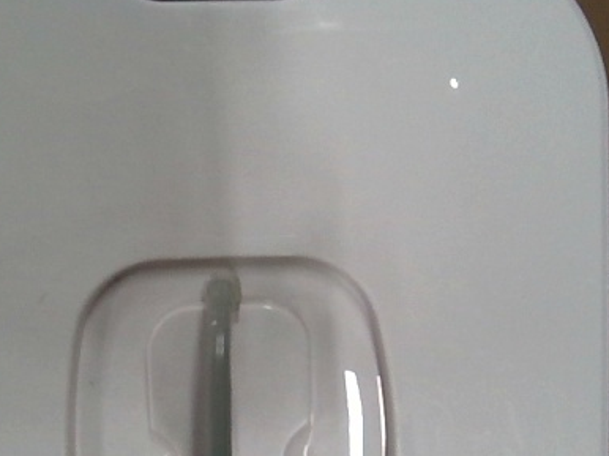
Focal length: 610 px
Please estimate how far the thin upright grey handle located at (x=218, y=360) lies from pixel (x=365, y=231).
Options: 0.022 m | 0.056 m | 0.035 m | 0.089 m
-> 0.056 m
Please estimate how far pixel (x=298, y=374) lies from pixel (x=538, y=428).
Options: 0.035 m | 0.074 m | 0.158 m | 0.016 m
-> 0.074 m
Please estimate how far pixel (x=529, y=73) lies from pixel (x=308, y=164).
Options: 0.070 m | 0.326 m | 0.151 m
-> 0.070 m
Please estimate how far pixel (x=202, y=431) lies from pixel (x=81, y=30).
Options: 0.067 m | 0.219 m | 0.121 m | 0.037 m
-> 0.121 m
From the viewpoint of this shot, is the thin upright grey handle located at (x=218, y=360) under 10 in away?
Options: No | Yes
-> Yes
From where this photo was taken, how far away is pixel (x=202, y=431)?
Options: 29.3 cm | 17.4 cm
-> 17.4 cm
